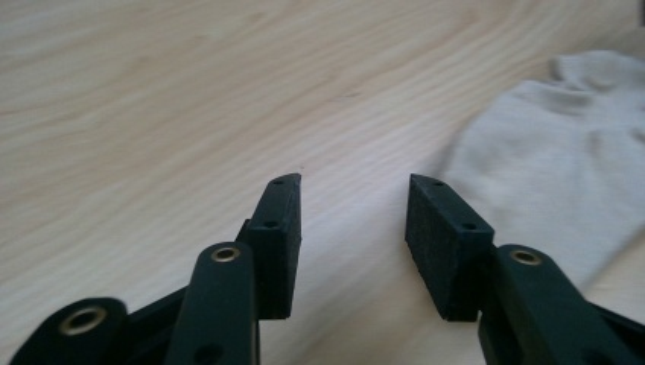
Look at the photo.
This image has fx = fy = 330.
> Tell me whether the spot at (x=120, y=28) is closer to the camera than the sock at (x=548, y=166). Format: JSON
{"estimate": false}
